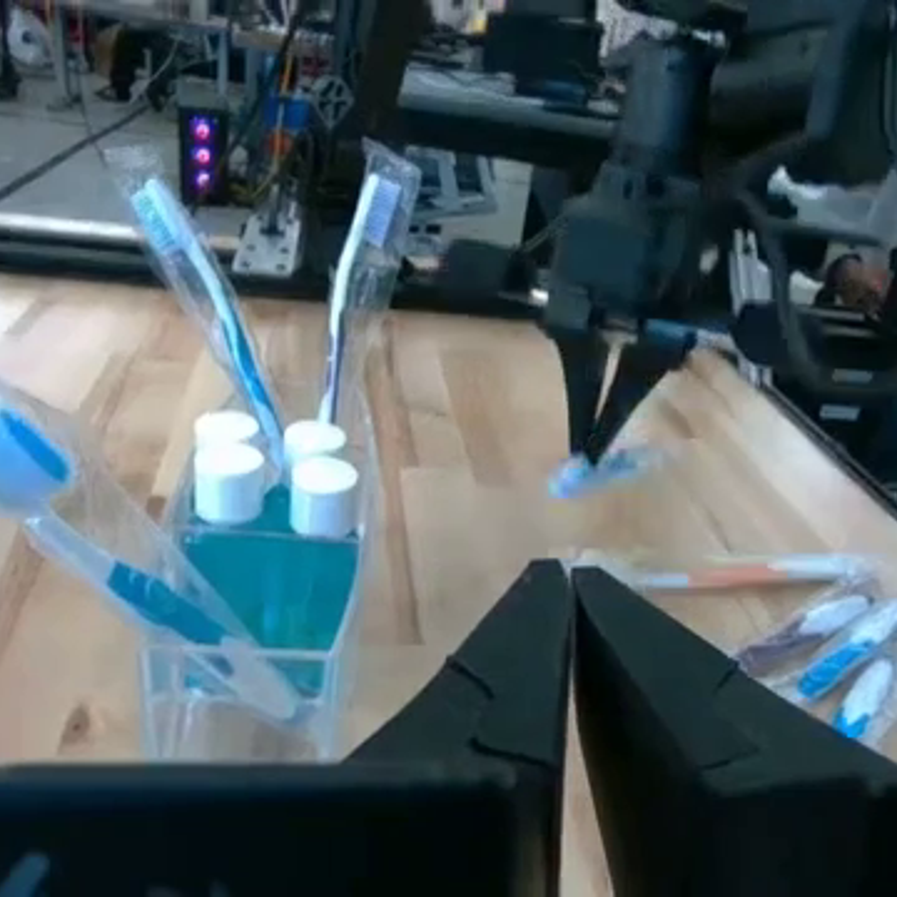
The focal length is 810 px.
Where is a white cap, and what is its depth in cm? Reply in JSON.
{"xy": [325, 477], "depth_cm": 27.9}
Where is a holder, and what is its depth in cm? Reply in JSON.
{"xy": [285, 574], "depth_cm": 27.6}
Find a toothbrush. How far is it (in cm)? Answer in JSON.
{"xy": [883, 621], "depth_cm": 41.1}
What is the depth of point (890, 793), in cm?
3.6
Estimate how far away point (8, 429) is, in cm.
15.0
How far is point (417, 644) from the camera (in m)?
0.353
